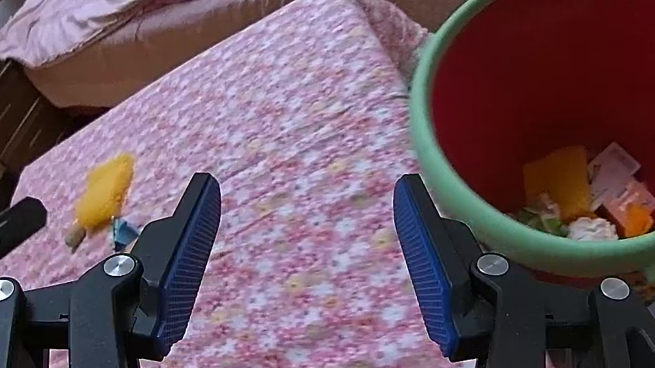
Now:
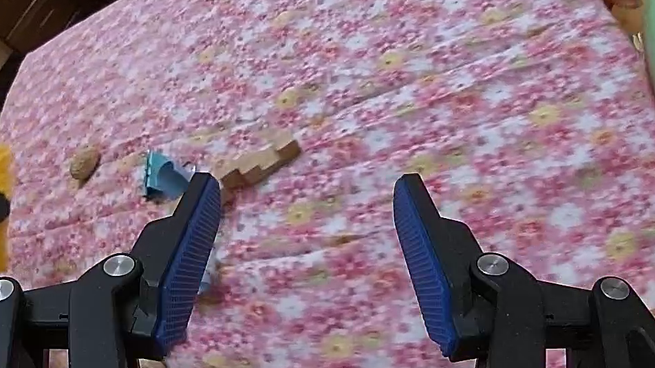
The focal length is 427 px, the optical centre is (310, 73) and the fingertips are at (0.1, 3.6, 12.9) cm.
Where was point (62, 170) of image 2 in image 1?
[60, 244]
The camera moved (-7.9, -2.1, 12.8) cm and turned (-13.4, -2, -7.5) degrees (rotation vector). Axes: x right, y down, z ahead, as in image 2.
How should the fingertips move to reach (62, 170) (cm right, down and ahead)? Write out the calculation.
Same point in image 1: (60, 244)
Lens distortion: too large to triangulate
Depth by eye ≈ 29.0 cm
Right of the camera ≈ -19.6 cm
Down from the camera ≈ 7.7 cm
Offset = (right, down, depth) − fingertips = (-19.6, 7.7, 29.0) − (0.1, 3.6, 12.9) = (-19.7, 4.1, 16.1) cm
If I closed now, would that point be between the fingertips? no
